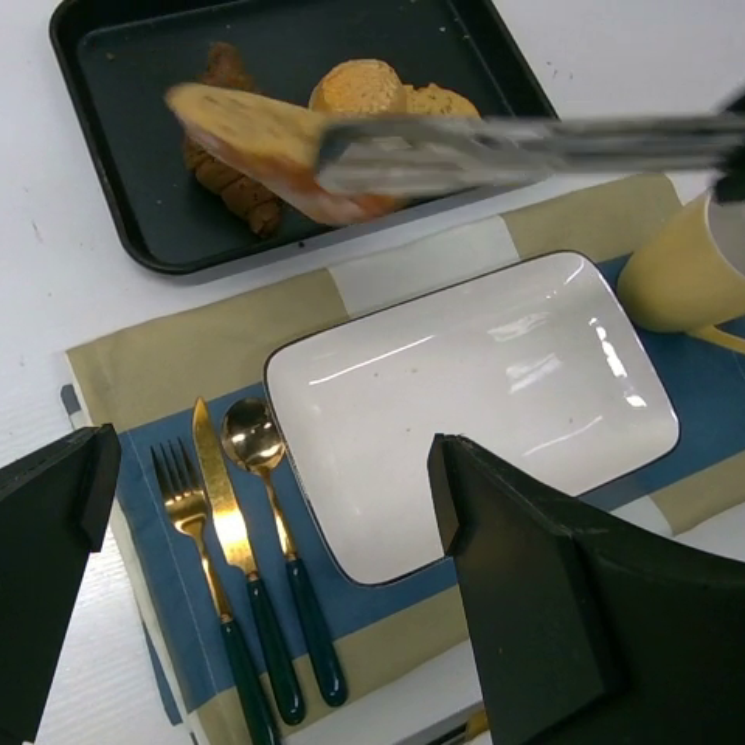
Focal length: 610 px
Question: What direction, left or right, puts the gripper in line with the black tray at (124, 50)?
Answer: My answer: left.

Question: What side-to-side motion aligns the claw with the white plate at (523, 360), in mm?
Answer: I'd say 159 millimeters to the right.

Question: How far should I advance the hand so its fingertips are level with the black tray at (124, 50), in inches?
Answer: Roughly 15.8 inches ahead of the tips.

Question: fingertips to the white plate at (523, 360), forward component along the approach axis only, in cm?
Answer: 18.9 centimeters forward.

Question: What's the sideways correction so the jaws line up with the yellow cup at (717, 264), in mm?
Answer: It's 251 millimeters to the right.

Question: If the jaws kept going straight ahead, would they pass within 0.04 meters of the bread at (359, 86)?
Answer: No.

